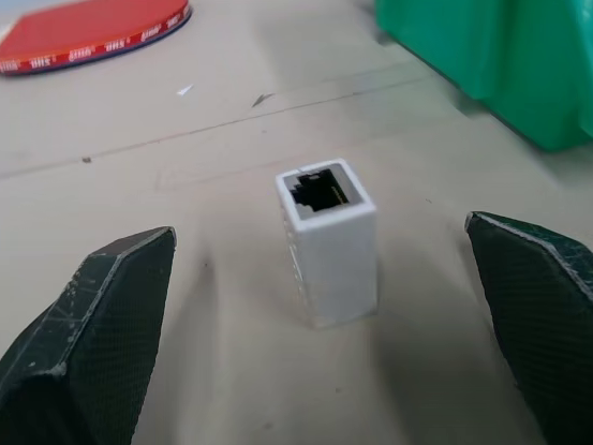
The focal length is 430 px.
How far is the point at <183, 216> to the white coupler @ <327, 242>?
The direct distance between the point at <183, 216> and the white coupler @ <327, 242> works out to 71 mm.
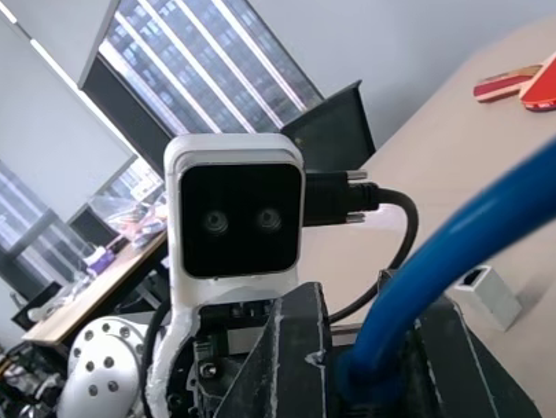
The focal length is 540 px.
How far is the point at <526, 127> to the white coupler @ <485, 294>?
The direct distance between the point at <526, 127> and the white coupler @ <485, 294> works out to 285 mm.
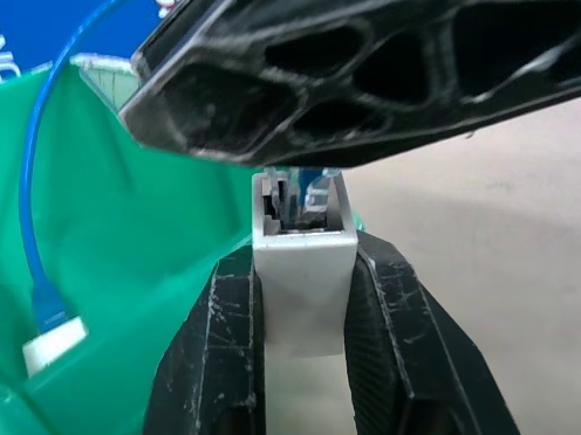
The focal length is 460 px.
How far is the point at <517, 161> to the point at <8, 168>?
The direct distance between the point at <517, 161> and the point at <8, 168> works out to 241 mm.
